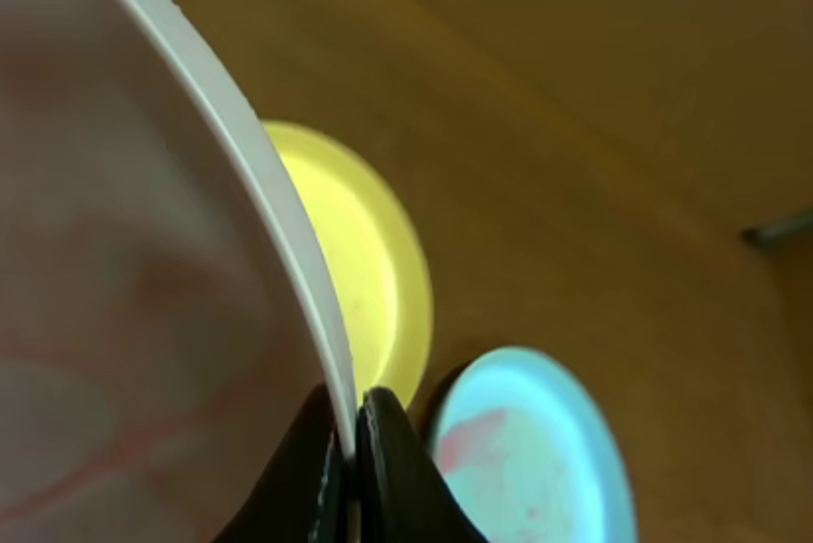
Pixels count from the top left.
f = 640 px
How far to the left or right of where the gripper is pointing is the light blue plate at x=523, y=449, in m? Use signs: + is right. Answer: 0.11
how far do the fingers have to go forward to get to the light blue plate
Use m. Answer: 0.24
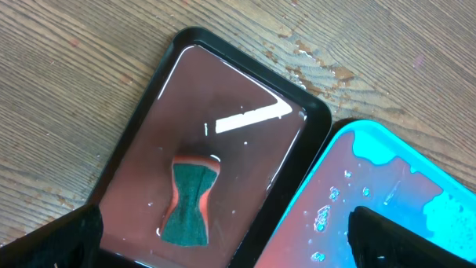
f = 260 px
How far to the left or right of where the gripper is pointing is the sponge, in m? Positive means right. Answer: -0.03
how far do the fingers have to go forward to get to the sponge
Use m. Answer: 0.15
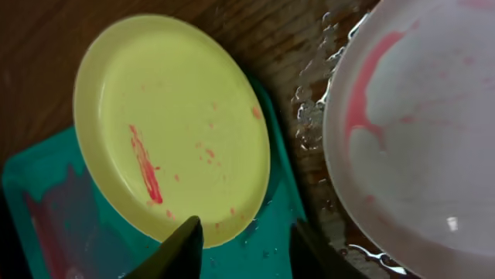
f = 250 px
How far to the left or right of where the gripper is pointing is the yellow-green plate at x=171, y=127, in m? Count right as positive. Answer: -0.06
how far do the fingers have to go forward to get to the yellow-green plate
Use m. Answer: 0.13
